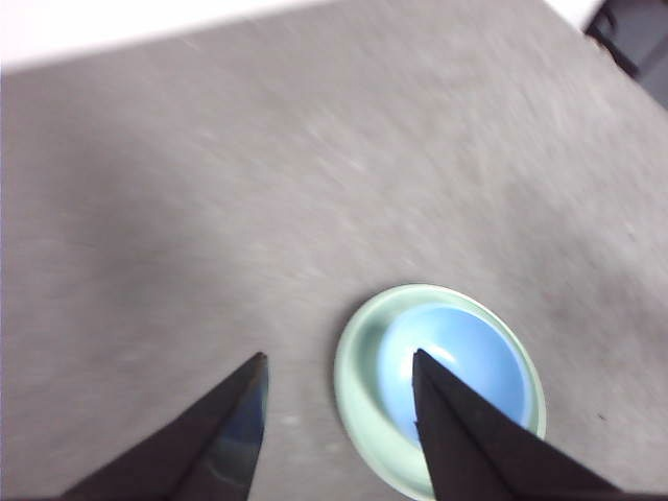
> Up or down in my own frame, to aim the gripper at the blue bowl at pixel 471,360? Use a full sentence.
For pointing at the blue bowl at pixel 471,360, the required vertical shift in the tool frame is down.
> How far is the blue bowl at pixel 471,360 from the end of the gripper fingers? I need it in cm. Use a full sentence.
The distance separating the blue bowl at pixel 471,360 from the fingertips is 36.6 cm.
